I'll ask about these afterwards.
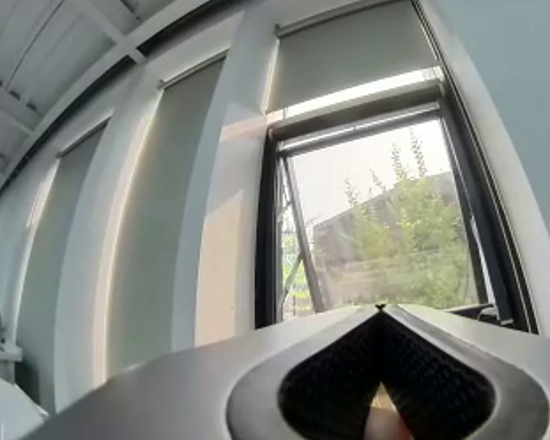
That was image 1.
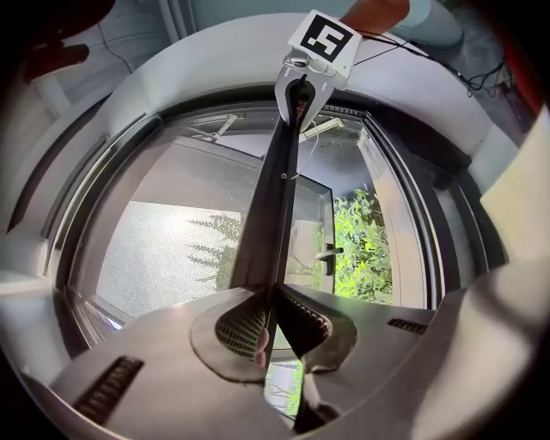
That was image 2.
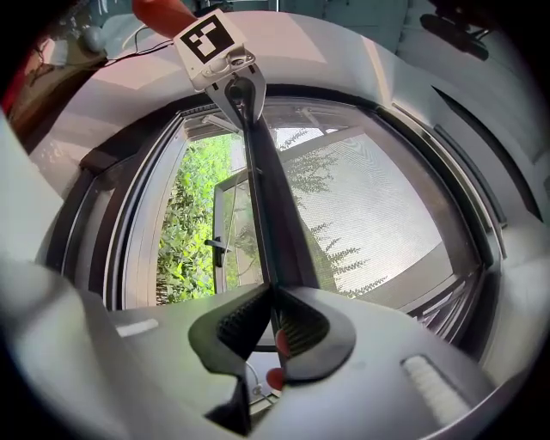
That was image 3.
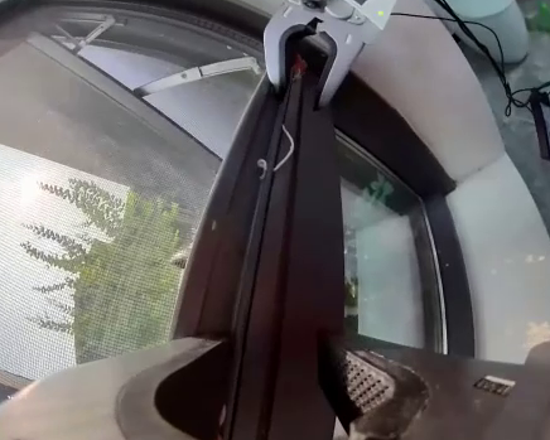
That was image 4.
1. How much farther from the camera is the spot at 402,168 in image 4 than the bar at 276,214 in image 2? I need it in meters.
0.423 m.
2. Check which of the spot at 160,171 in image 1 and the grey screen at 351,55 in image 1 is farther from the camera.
The spot at 160,171 in image 1.
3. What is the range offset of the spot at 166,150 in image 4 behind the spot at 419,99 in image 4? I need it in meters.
Approx. 0.128 m.
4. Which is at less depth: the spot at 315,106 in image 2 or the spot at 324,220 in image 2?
The spot at 315,106 in image 2.
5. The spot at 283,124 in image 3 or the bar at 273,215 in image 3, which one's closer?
The bar at 273,215 in image 3.
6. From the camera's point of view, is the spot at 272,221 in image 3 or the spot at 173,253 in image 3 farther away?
The spot at 173,253 in image 3.
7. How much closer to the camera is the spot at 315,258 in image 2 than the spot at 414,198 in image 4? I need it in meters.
0.158 m.
